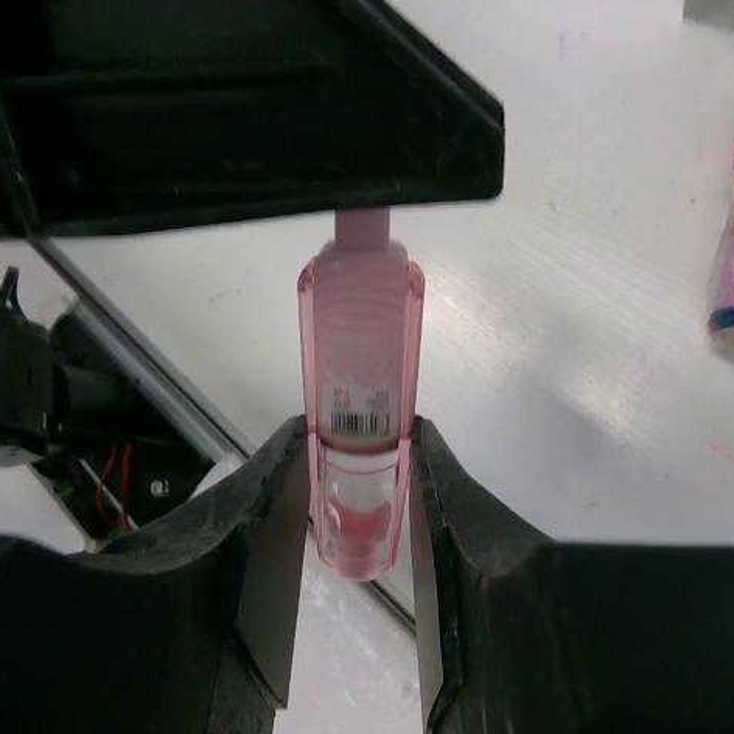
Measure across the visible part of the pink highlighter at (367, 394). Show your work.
Actual size ≈ 2.5 cm
Endpoints: (304, 394), (414, 394)
Size in pixels = 414 − 304 = 110 px
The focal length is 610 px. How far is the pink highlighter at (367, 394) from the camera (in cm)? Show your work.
Depth = focal length × actual size ÷ size in pixels = 610 × 2.5 ÷ 110 = 13.9 cm
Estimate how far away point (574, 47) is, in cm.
38.9
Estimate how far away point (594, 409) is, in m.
0.336
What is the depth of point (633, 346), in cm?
33.6
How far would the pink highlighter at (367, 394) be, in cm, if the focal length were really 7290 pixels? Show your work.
Depth = focal length × actual size ÷ size in pixels = 7290 × 2.5 ÷ 110 = 165.7 cm
